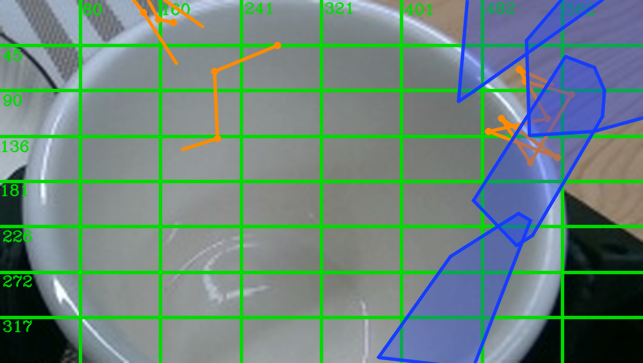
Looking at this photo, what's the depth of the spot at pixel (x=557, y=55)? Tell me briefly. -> The spot at pixel (x=557, y=55) sits about 25.4 centimetres away.
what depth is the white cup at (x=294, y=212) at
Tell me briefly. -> It's about 12.9 centimetres away.
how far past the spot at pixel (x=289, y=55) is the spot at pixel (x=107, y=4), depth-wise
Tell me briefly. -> Looks like 13.8 centimetres.
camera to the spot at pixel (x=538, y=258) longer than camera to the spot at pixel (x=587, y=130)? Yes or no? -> no
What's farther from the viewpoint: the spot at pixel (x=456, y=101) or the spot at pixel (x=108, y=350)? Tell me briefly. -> The spot at pixel (x=456, y=101) is more distant.
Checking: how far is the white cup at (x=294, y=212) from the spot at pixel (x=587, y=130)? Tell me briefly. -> The distance is about 14.9 centimetres.
